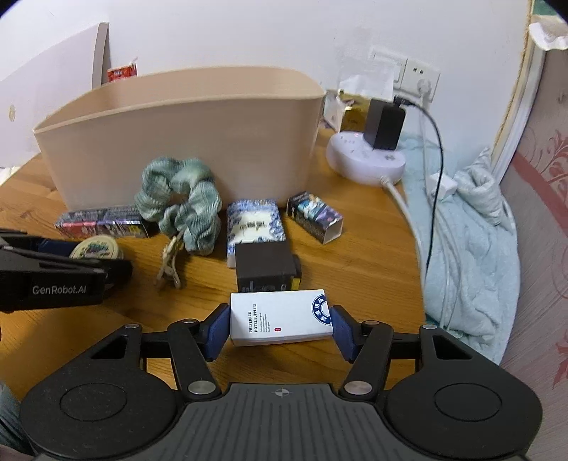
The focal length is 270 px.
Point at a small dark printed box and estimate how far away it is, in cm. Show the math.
Position in the image: (313, 216)
Endpoints: (290, 197), (339, 235)
Apparent size = √((339 − 290)² + (235 − 197)²) = 62 px
Physical size ≈ 5.8 cm
Distance = focal length × physical size ÷ apparent size = 270 × 5.8 ÷ 62 = 25.3 cm
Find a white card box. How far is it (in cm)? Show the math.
Position in the image: (280, 317)
Endpoints: (279, 291), (281, 343)
Apparent size = √((281 − 279)² + (343 − 291)²) = 52 px
Physical size ≈ 3.0 cm
Distance = focal length × physical size ÷ apparent size = 270 × 3.0 ÷ 52 = 15.6 cm
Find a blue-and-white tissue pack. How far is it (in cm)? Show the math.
Position in the image: (255, 222)
Endpoints: (227, 233), (284, 233)
Apparent size = 284 − 227 = 57 px
Physical size ≈ 4.7 cm
Distance = focal length × physical size ÷ apparent size = 270 × 4.7 ÷ 57 = 22.3 cm
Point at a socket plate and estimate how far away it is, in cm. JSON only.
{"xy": [420, 76], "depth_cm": 46.5}
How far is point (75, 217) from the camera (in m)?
0.21
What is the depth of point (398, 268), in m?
0.23
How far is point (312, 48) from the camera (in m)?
0.49
